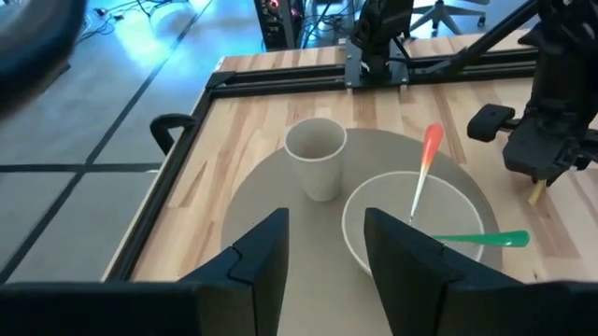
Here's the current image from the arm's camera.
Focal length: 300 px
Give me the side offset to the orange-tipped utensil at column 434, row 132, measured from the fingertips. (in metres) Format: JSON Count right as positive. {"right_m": 0.157}
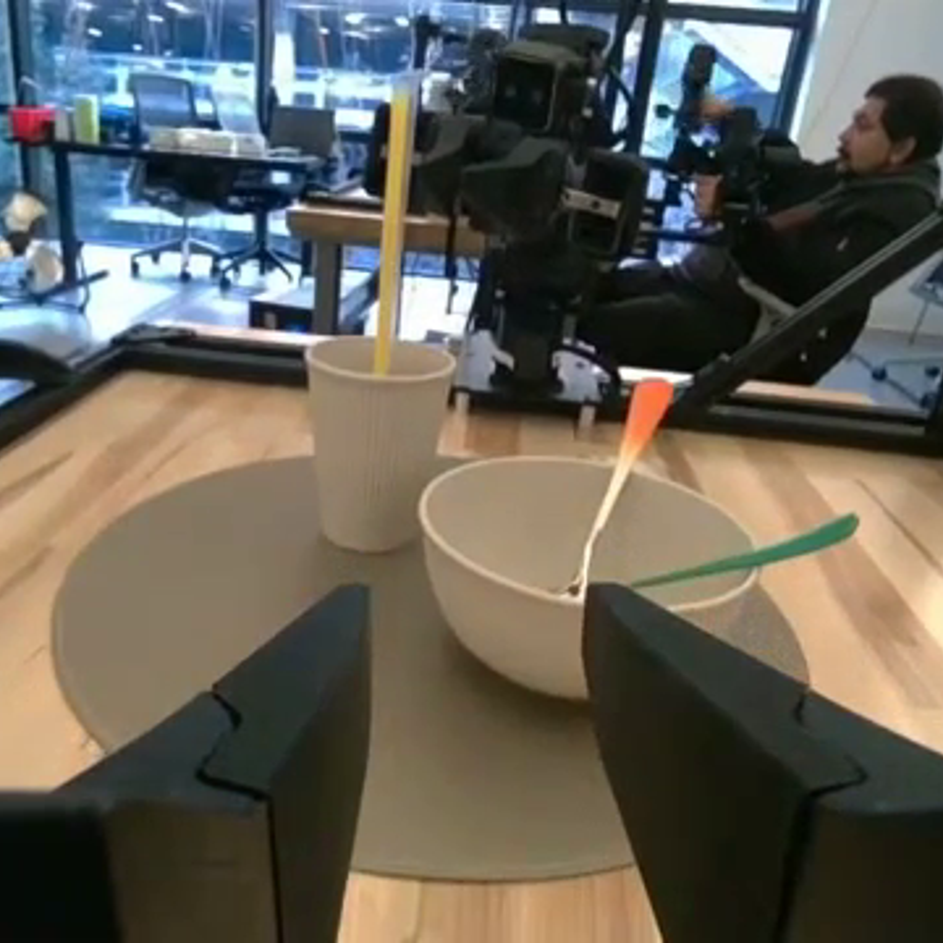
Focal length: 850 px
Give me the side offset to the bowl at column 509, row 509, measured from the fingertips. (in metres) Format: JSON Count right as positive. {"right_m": 0.042}
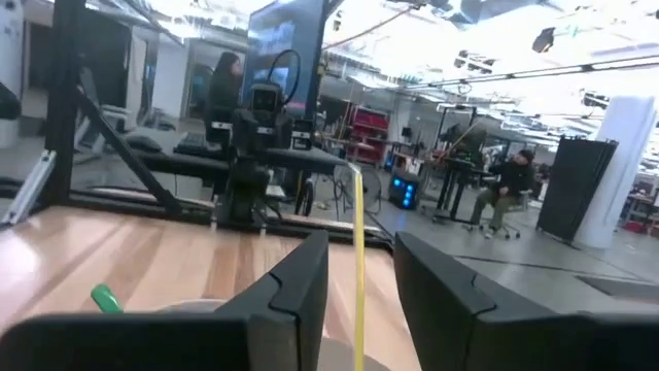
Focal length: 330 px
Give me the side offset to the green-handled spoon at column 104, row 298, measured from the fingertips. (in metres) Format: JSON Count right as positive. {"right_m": -0.204}
